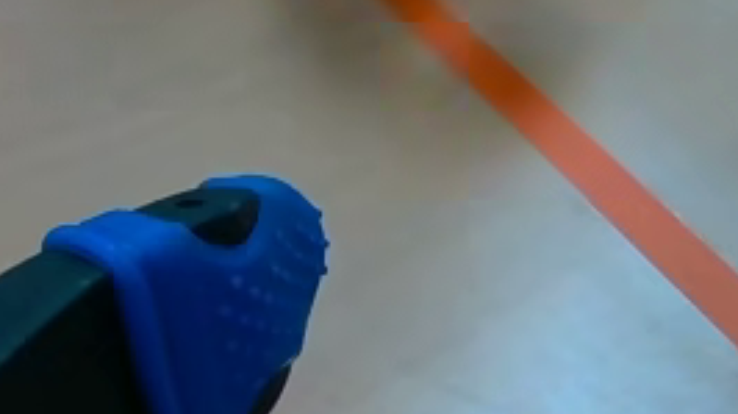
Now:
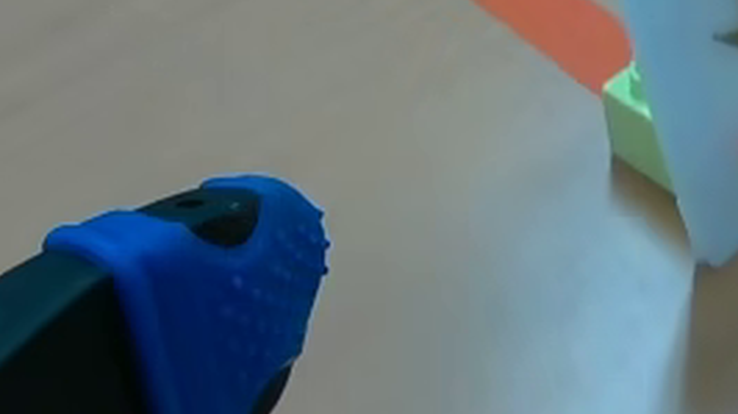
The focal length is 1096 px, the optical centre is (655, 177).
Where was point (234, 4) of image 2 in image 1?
[311, 55]
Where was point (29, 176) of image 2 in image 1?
[181, 141]
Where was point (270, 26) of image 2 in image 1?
[333, 72]
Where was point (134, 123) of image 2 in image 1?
[246, 118]
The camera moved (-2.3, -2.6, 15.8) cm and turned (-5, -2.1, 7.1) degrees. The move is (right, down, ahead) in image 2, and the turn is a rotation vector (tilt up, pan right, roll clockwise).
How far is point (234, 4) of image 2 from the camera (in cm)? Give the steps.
Match in image 1: (311, 55)
Lens distortion: small
Corrected for the turn = (311, 55) rotated by (5, 2.1, -7.1) degrees = (332, 0)
Parallax in x = 332 - 234 = 98 px
Pixels from centre = 332 - 655 = -323 px
Depth = (focal length * move right - pixels from centre * move ahead) / parallax = (1096 * (-2.3) - (-323) * 15.8) / 98 = (-2520.8 - (-5103.4)) / 98 = 2582.6 / 98 = 26.4 cm
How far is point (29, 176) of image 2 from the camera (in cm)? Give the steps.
Match in image 1: (181, 141)
Lens distortion: too large to triangulate
Depth ≈ 22.8 cm
